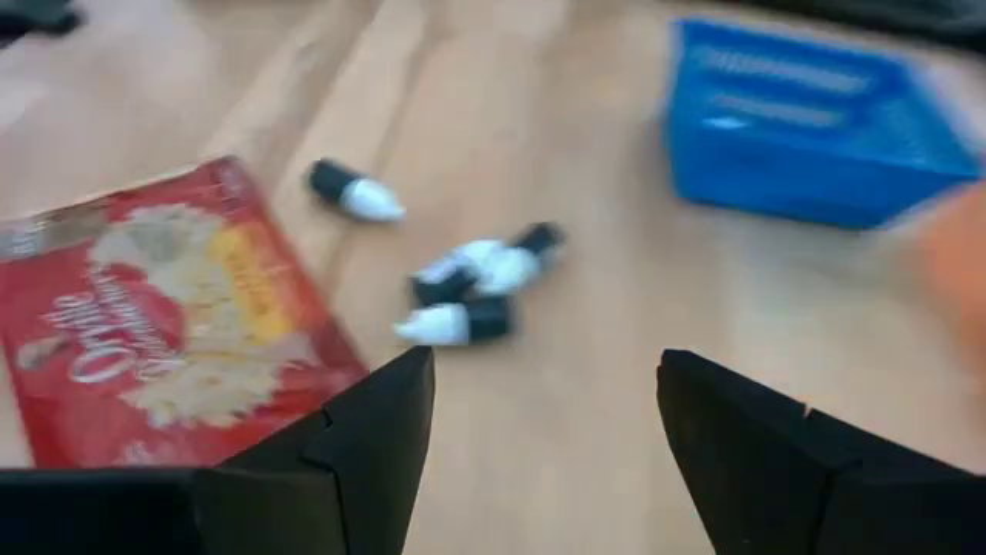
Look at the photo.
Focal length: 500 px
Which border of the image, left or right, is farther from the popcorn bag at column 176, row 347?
right
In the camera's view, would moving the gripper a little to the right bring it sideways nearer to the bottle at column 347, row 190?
no
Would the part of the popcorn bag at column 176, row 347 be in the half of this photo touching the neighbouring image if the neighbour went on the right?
no
